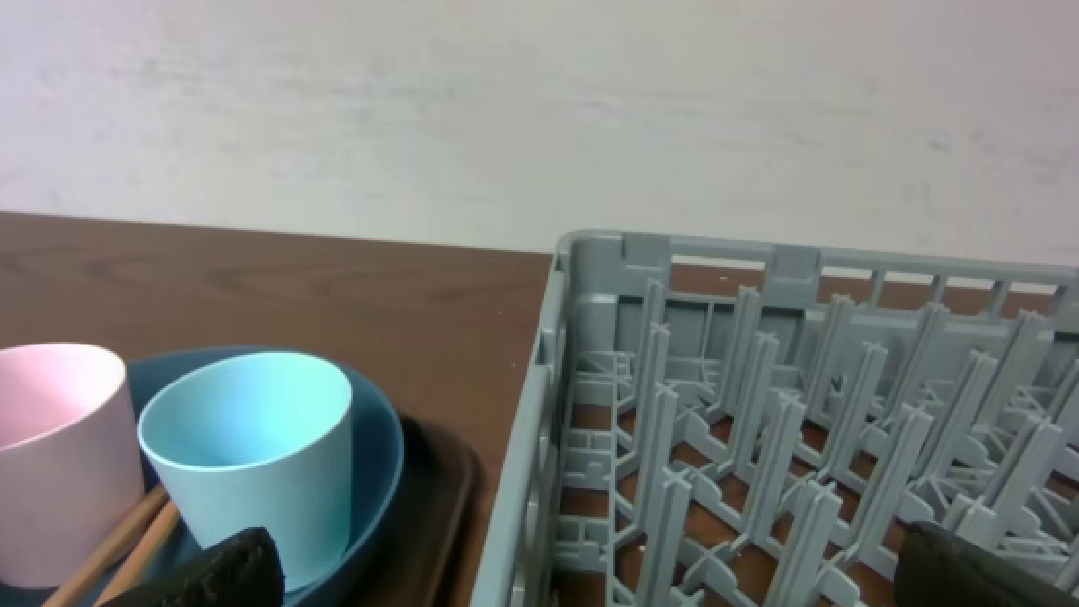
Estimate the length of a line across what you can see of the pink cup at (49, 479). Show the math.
True size ≈ 10.1 cm
Edges: (49, 344), (49, 586)
Size in pixels = 586 − 344 = 242 px
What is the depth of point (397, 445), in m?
0.278
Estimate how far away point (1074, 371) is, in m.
0.372
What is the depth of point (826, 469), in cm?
35.1
